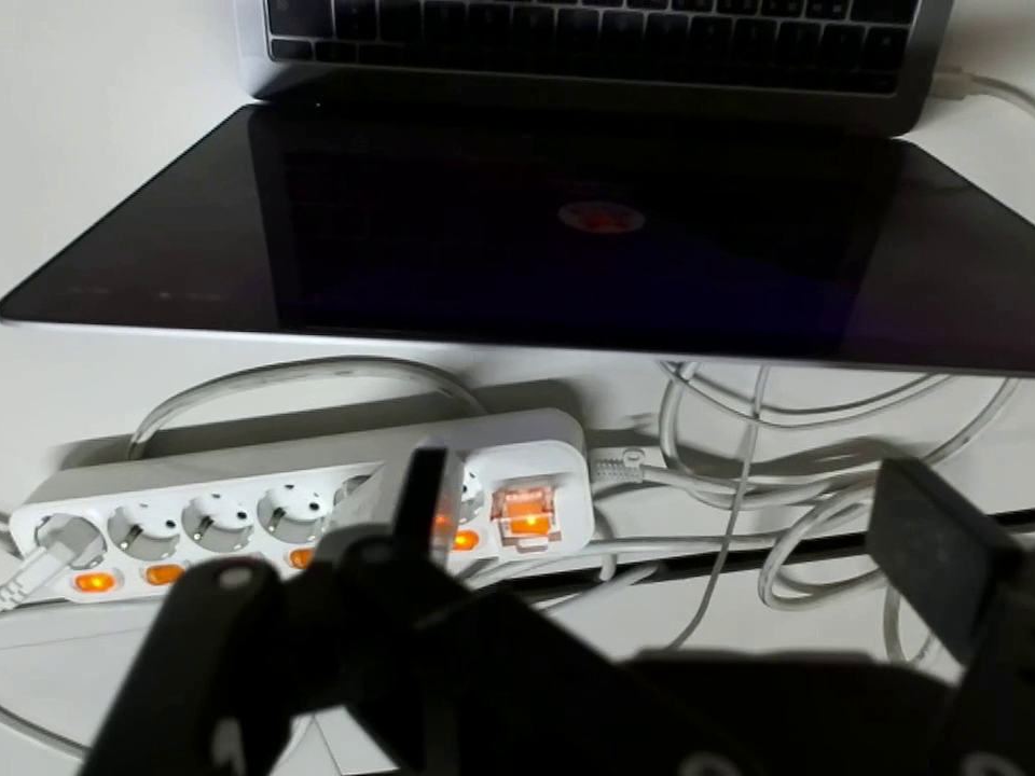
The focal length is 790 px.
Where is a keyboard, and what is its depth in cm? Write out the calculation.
Location: (759, 44)
Edges: (270, 47), (906, 47)
Apparent size = 906 - 270 = 636 px
Actual size ~ 27.5 cm
Distance = focal length * actual size / apparent size = 790 * 27.5 / 636 = 34.2 cm
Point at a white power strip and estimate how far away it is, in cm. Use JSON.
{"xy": [184, 510], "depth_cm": 42.8}
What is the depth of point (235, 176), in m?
0.27
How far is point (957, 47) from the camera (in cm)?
35.0
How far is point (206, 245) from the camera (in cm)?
22.2
